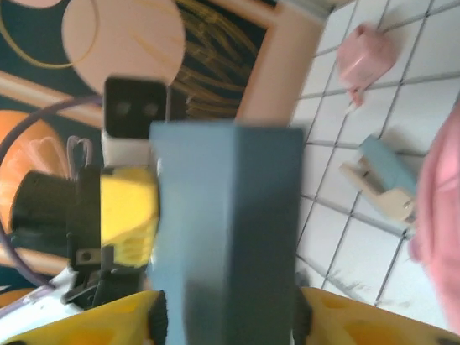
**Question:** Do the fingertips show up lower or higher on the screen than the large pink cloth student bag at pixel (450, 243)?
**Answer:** Lower

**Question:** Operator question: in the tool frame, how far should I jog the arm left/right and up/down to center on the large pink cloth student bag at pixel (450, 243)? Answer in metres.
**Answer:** Right by 0.172 m, down by 0.080 m

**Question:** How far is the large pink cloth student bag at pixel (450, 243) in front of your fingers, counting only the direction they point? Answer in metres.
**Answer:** Approx. 0.137 m

